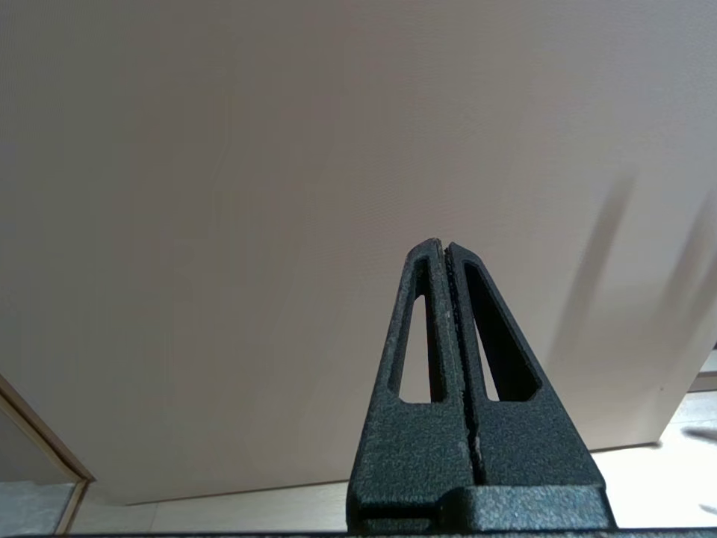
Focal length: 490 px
please estimate depth for the surface at (54,45)
Answer in mm. Roughly is fine. Answer in JSON.
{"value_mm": 390}

What's the length of the vector from the door at pixel (295,187) to the surface at (252,67), in mm? Roughly is fine. Answer in JSON.
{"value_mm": 113}

Which one is closer to the lens, the surface at (695,464) or the door at pixel (295,187), in this image? Answer in JSON.
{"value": "door at pixel (295,187)"}

The surface at (656,181): less than 300 millimetres from camera? Answer in JSON.
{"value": false}

Kindly provide the distance between the surface at (54,45) and the surface at (300,302). Answer in mm. Roughly is fine. Answer in JSON.
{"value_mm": 317}

Distance of the surface at (300,302) from the lens, in mm? Roughly is fine. Answer in JSON.
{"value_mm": 564}

whether the surface at (252,67) is farther from the viewer than the surface at (326,490)
Answer in JSON.
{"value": false}

